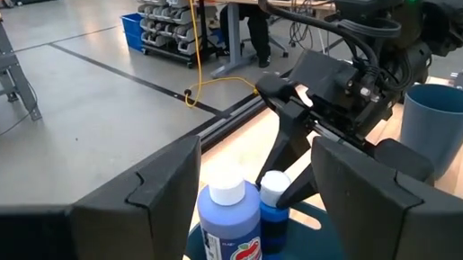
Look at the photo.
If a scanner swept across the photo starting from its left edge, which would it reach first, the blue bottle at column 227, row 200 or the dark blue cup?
The blue bottle.
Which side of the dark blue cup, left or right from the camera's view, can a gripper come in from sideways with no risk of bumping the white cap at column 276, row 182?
Right.
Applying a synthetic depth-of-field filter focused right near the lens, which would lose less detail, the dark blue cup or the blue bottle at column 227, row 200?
The blue bottle.
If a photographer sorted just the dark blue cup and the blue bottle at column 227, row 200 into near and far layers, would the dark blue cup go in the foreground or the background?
The background.
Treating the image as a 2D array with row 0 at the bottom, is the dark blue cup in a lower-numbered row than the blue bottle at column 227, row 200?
No.
